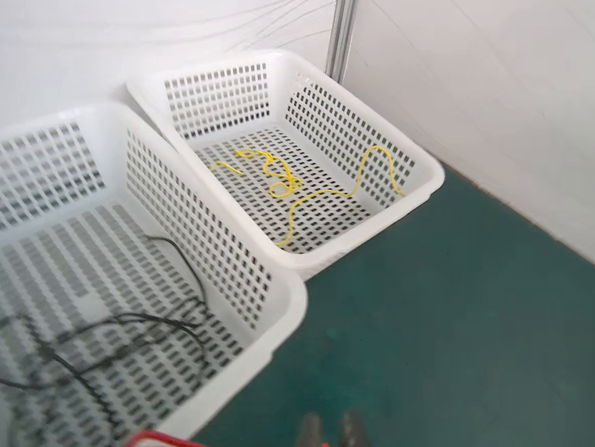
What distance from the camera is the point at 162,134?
0.396 metres

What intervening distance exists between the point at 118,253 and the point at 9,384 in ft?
0.473

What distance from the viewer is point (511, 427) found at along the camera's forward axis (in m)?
0.327

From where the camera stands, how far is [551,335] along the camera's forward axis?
1.314 ft

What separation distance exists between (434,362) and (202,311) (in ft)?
0.851

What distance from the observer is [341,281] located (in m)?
0.422

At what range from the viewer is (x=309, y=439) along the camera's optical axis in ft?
0.261

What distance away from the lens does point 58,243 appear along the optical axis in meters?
0.411

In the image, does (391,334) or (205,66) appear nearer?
(391,334)

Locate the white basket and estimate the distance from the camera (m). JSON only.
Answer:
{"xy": [291, 311], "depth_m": 0.274}

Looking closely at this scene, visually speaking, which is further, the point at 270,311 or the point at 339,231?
the point at 339,231

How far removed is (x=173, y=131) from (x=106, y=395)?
24.9cm

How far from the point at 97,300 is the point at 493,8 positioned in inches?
25.53

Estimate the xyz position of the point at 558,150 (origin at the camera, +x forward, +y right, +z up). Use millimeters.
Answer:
(517, 420, 109)

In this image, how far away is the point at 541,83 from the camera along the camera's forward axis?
50.1cm

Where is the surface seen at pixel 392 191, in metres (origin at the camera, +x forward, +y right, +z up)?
(0.476, 0.135, 0.042)

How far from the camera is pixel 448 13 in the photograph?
56.4 centimetres

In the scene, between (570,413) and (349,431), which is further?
(570,413)
